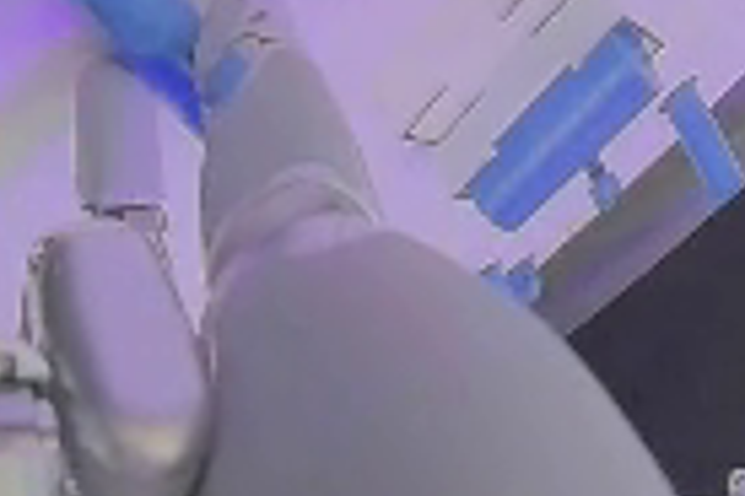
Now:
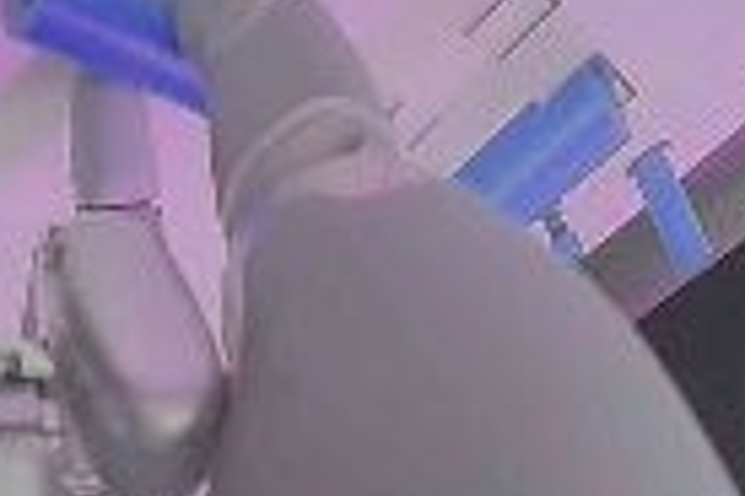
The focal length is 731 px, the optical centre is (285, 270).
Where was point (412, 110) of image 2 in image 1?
[456, 93]
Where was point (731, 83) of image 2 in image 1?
out of view
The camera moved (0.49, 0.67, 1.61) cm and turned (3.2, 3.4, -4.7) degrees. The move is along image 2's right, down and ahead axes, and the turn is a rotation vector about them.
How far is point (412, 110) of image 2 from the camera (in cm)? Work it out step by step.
Same point in image 1: (456, 93)
Lens distortion: too large to triangulate
Estimated depth ≈ 16.7 cm
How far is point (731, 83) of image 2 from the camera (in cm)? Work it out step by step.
Same point in image 1: out of view, so can't triangulate
Estimated depth ≈ 28.1 cm
